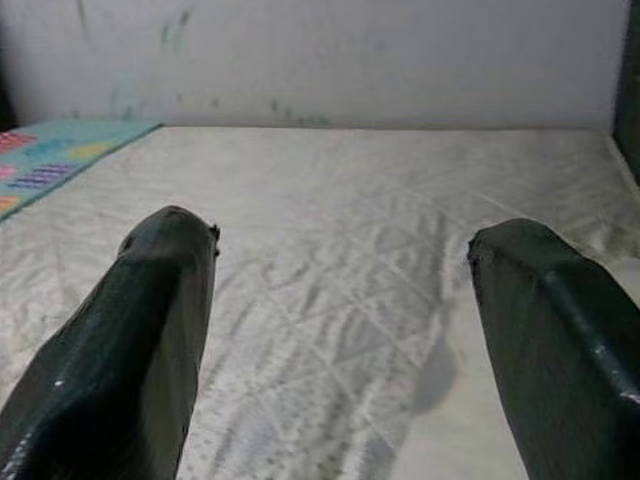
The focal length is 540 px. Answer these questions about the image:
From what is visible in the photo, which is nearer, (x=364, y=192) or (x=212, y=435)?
(x=212, y=435)

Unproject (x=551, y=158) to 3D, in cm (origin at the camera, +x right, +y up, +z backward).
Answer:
(49.1, 17.5, -117.0)

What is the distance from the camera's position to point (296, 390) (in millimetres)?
665

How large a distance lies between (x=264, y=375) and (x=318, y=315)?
0.431 feet

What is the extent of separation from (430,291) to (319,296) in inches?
6.41

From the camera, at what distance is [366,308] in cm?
78.8

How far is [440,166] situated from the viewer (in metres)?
1.20

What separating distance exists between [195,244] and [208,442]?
0.57m

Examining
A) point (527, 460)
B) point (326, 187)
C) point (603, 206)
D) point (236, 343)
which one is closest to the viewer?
point (527, 460)

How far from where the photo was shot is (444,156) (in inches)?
48.72

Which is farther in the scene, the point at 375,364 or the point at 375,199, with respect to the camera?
the point at 375,199

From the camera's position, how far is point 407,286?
828mm

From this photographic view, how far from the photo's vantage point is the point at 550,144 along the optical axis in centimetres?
122.5

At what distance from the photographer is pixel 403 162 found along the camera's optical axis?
4.035ft

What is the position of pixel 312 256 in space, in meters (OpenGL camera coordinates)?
(-0.012, -0.028, -0.919)

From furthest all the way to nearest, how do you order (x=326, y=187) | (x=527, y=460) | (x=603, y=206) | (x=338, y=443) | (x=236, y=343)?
1. (x=326, y=187)
2. (x=603, y=206)
3. (x=236, y=343)
4. (x=338, y=443)
5. (x=527, y=460)

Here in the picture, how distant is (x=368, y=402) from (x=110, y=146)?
3.833 feet

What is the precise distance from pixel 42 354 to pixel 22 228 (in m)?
1.21

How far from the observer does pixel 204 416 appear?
0.64m

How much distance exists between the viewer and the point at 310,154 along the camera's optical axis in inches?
52.22

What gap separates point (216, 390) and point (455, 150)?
831 millimetres

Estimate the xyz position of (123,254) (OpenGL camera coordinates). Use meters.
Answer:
(-0.028, -0.002, -0.078)

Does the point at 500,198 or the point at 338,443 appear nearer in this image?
the point at 338,443
